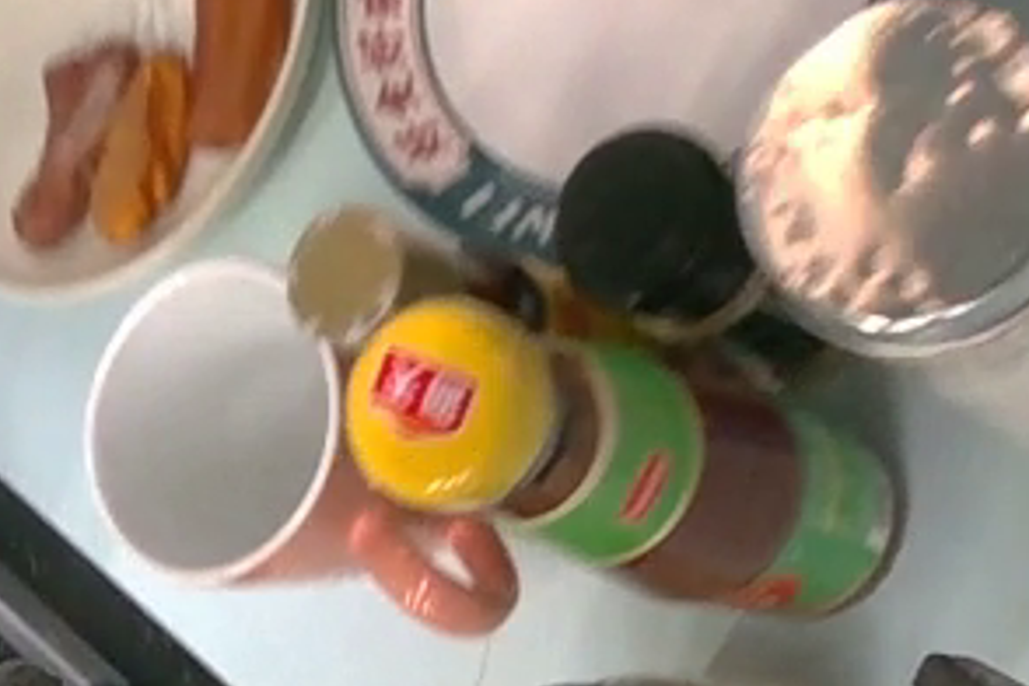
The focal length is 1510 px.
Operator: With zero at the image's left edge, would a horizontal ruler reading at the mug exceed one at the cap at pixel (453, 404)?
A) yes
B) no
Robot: B
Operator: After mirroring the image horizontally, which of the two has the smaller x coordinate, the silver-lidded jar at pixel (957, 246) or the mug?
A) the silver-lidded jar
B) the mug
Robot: A
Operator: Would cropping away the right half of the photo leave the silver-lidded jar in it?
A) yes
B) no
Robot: B
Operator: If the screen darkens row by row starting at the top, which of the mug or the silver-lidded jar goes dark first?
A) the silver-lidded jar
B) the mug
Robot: A
